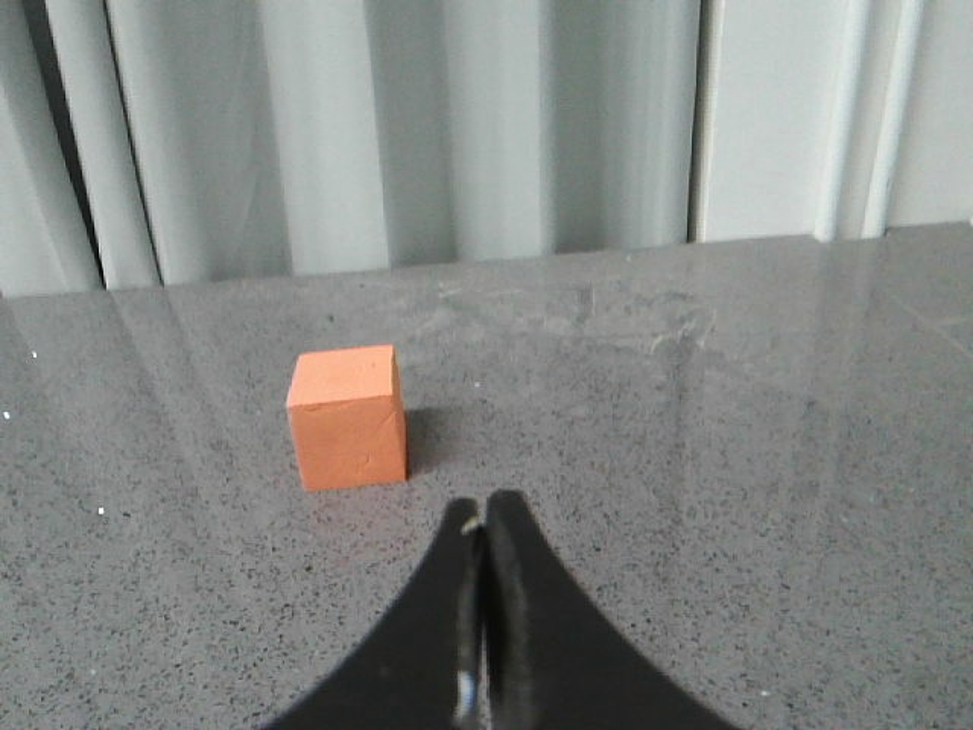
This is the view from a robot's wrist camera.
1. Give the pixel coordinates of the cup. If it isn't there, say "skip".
skip
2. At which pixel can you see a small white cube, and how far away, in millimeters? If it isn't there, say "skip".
skip
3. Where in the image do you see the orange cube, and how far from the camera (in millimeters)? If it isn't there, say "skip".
(348,412), 418 millimeters
